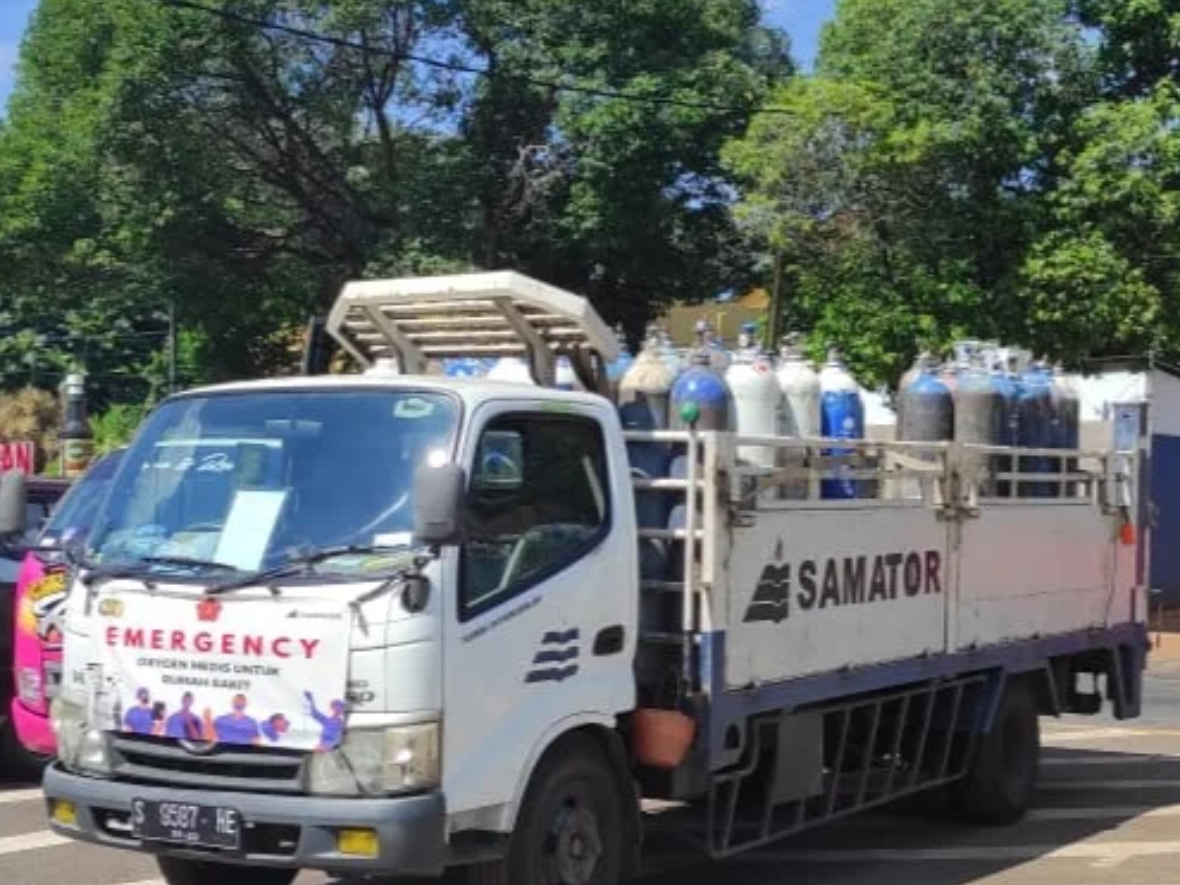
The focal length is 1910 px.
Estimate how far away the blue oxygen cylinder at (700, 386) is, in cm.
810.9
